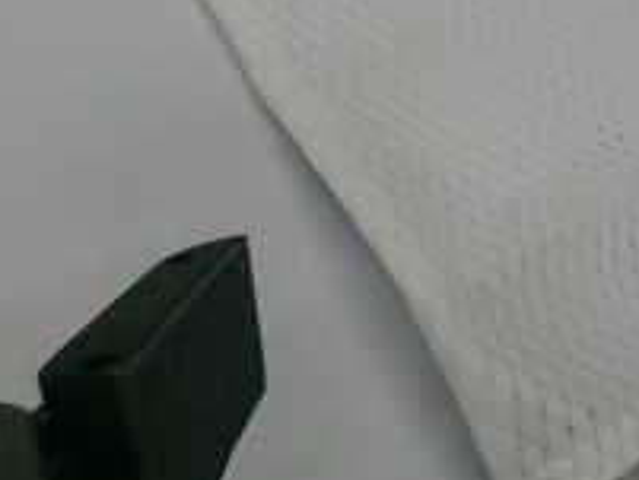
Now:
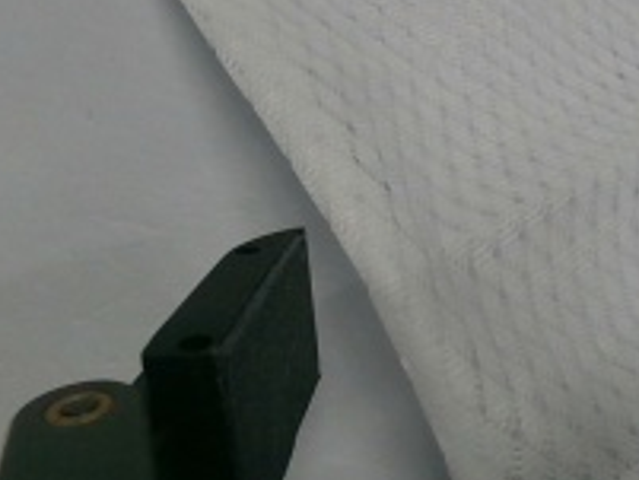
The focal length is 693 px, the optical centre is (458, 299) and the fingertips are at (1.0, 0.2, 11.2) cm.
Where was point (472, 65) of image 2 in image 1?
[486, 146]
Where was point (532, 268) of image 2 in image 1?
[532, 285]
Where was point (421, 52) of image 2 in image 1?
[445, 138]
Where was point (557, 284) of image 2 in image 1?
[554, 296]
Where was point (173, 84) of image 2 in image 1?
[272, 171]
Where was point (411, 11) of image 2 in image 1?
[440, 111]
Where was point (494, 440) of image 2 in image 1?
[501, 402]
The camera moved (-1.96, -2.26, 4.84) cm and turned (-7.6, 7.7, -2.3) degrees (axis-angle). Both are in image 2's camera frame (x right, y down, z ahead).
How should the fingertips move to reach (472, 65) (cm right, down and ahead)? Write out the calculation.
Match in image 1: (486, 146)
Lens distortion: small
With the camera's turn undone = (486, 146) rotated by (7.6, -7.7, 2.3) degrees = (400, 45)
Parallax in x = 400 - 472 = -72 px
Pixels from centre = 400 - 458 = -58 px
Depth = (focal length * move right - pixels from centre * move ahead) / parallax = (693 * (-1.96) - (-58) * 4.84) / (-72) = (-1358.28 - (-280.72)) / (-72) = -1077.56 / (-72) = 15.0 cm
Right of the camera = (x - centre x) * depth / focal length = (472 - 458) * 15.0 / 693 = 0.3 cm
Down from the camera = (y - centre y) * depth / focal length = (65 - 299) * 15.0 / 693 = -5.1 cm
From the fingertips = (right, down, depth) - fingertips = (0.3, -5.1, 15.0) - (1.0, 0.2, 11.2) = (-0.7, -5.3, 3.8) cm
Between the fingers? no
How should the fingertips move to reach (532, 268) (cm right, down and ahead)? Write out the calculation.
Match in image 1: (532, 285)
Lens distortion: small
With the camera's turn undone = (532, 285) rotated by (7.6, -7.7, 2.3) degrees = (441, 194)
Parallax in x = 441 - 532 = -91 px
Pixels from centre = 441 - 458 = -17 px
Depth = (focal length * move right - pixels from centre * move ahead) / parallax = (693 * (-1.96) - (-17) * 4.84) / (-91) = (-1358.28 - (-82.28)) / (-91) = -1276 / (-91) = 14.0 cm
Right of the camera = (x - centre x) * depth / focal length = (532 - 458) * 14.0 / 693 = 1.5 cm
Down from the camera = (y - centre y) * depth / focal length = (268 - 299) * 14.0 / 693 = -0.6 cm
From the fingertips = (right, down, depth) - fingertips = (1.5, -0.6, 14.0) - (1.0, 0.2, 11.2) = (0.5, -0.8, 2.8) cm
Between the fingers? no
